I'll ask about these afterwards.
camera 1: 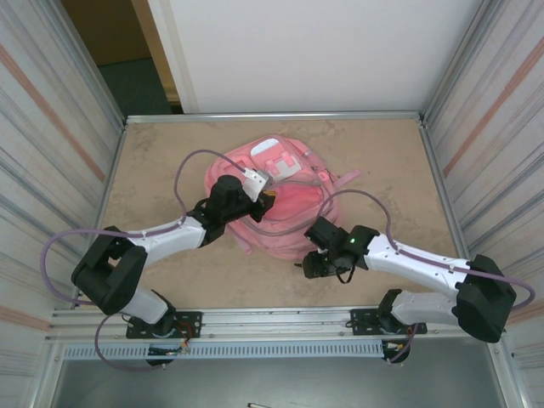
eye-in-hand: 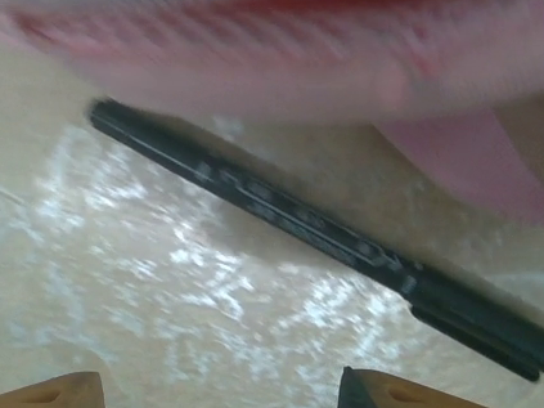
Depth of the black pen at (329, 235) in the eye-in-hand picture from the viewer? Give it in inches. around 5.1 inches
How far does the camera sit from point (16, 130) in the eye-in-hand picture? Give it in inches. around 5.6 inches
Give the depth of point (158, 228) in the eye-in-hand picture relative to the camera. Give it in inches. around 5.6 inches
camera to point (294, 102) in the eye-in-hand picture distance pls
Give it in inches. around 3.0 inches
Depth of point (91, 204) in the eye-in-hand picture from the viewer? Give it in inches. around 5.7 inches
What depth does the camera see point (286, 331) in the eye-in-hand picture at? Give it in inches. around 5.7 inches
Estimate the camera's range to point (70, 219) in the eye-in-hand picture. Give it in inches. around 5.8 inches
